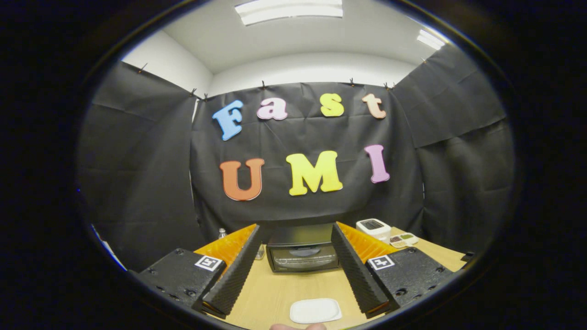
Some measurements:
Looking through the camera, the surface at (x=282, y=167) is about 92.4 cm away.
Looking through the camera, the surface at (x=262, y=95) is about 103.3 cm away.
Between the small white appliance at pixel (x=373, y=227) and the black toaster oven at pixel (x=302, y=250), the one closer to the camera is the black toaster oven.
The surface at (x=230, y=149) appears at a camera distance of 92.9 cm.
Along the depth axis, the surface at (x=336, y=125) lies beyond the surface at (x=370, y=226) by 40.7 cm.
